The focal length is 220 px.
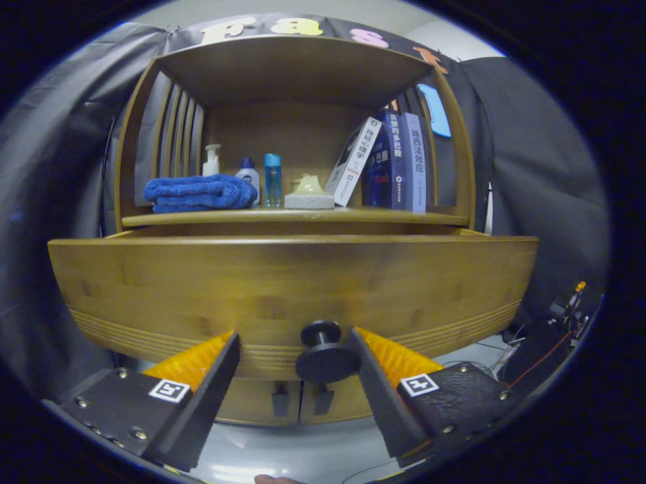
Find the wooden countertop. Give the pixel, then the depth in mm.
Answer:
(294, 217), 254 mm

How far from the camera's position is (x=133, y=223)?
0.22 m

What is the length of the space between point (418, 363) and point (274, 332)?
0.10 m

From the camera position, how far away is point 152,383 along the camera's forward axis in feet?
0.16

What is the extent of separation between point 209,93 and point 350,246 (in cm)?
61.3

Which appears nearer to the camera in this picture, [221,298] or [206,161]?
[221,298]

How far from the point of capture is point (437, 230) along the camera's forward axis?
1.036 feet

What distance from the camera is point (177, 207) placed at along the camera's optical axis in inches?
10.80

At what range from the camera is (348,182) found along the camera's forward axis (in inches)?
17.47

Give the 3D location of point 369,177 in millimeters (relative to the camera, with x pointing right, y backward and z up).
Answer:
(125, -553, 194)

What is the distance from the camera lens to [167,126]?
313mm

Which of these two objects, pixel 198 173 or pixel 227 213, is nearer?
pixel 227 213

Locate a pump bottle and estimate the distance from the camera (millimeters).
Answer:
(211,160), 465 millimeters

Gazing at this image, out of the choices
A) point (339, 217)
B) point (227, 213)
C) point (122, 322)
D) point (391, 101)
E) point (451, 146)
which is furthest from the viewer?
point (451, 146)

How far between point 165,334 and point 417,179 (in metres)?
0.49

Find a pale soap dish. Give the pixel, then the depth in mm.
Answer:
(309, 193), 299 mm

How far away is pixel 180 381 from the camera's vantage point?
0.06m

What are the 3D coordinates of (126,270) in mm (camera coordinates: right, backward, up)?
(-139, -110, -22)

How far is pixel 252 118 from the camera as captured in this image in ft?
1.73

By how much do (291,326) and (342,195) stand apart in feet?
1.19

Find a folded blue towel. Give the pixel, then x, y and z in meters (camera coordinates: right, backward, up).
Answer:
[198,192], at (-0.177, -0.276, 0.085)

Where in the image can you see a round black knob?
(326,349)
